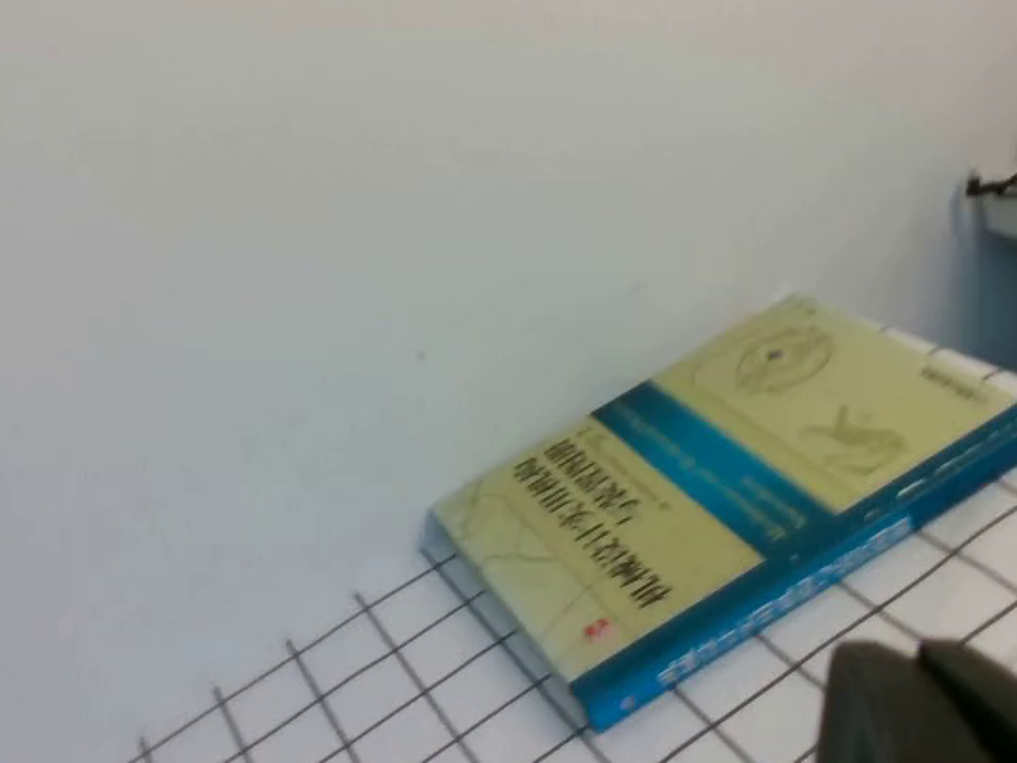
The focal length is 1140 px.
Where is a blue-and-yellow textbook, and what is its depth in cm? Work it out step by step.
Position in the image: (728, 487)
Endpoints: (515, 620), (927, 357)
Span in the image = sqrt((927 - 515)^2 + (620 - 357)^2) = 489 px
True span ≈ 27.0 cm
Distance from the camera = focal length * true span / span in the image = 1140 * 27.0 / 489 = 62.9 cm
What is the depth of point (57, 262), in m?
0.500
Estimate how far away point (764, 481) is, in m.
0.597
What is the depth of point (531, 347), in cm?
65.1
